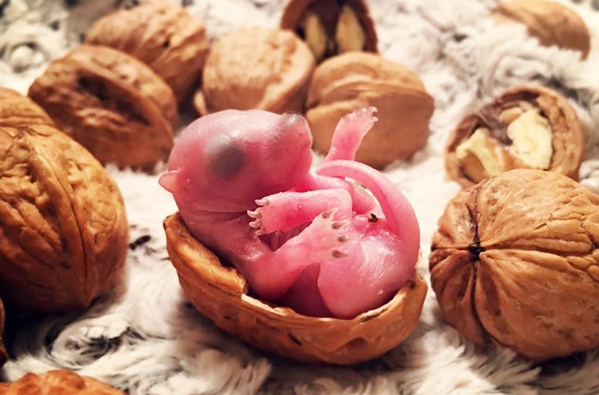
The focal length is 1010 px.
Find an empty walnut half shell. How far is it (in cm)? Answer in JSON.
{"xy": [285, 321], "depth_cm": 15.4}
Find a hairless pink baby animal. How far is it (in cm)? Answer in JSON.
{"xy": [295, 209], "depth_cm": 15.7}
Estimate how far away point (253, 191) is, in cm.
16.0
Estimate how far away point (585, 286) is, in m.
0.153
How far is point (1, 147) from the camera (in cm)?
16.6
